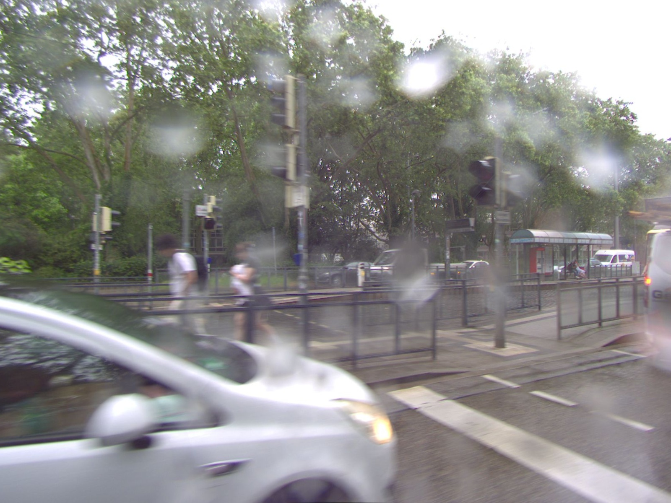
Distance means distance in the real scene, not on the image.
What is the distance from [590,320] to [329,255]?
2759cm

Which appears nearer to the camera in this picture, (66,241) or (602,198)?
(66,241)

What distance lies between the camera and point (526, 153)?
6.68 m

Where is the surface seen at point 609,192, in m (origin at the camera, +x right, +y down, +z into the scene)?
(27.12, -5.64, 40.52)

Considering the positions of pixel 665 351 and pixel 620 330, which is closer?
pixel 665 351

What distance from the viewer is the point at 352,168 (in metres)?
39.6

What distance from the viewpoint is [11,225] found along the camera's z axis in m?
23.1

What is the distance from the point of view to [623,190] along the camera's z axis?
48.5 m

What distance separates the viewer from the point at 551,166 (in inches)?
1544

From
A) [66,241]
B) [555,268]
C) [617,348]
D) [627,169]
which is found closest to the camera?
[617,348]

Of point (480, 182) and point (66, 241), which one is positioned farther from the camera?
point (66, 241)

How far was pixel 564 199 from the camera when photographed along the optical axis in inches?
1683

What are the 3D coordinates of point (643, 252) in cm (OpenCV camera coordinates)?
(474, 2, 627)

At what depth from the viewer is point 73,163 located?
27.0 m

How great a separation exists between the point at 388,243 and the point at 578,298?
2898 centimetres

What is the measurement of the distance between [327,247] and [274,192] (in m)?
6.37

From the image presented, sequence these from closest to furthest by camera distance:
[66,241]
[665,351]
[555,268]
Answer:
[665,351], [66,241], [555,268]

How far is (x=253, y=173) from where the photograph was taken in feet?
117

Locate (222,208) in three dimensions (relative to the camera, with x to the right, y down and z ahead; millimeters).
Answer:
(-8661, -3224, 31951)

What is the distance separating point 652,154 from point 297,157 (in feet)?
189

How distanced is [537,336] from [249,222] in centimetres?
2595

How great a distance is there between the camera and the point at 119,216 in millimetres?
25239

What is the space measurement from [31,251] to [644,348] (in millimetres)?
28237
